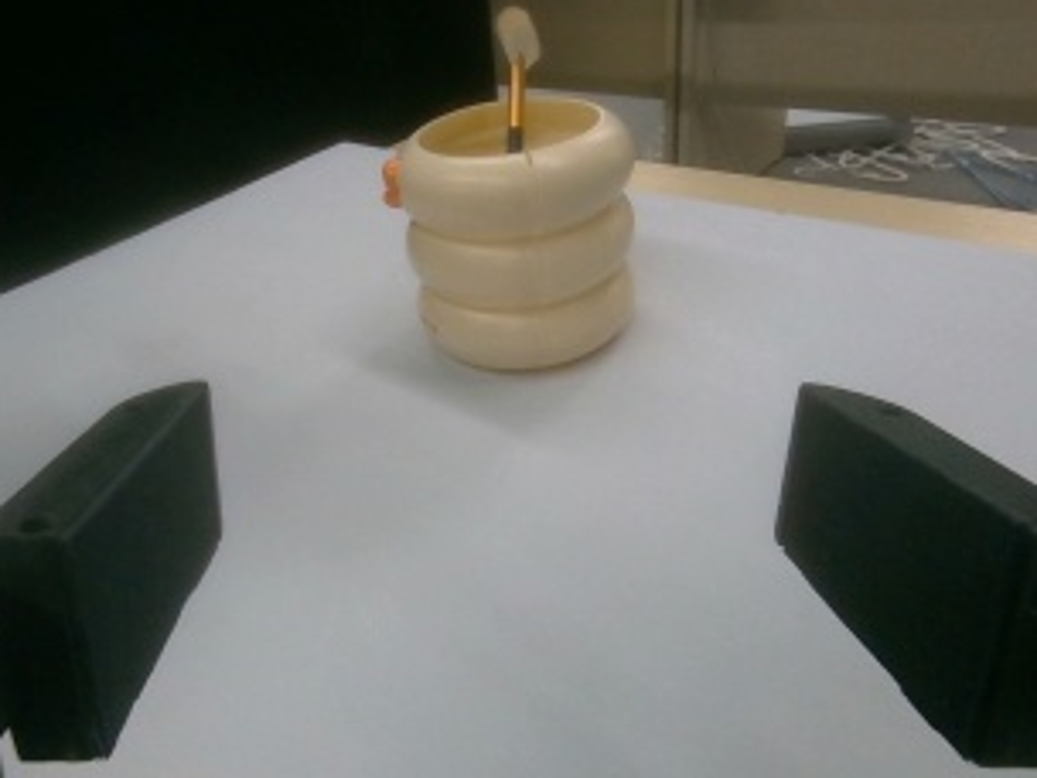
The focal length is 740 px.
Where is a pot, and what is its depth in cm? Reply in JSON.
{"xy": [527, 230], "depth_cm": 29.6}
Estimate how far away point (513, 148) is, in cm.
34.0
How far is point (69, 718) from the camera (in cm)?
6.7
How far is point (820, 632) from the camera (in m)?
0.21
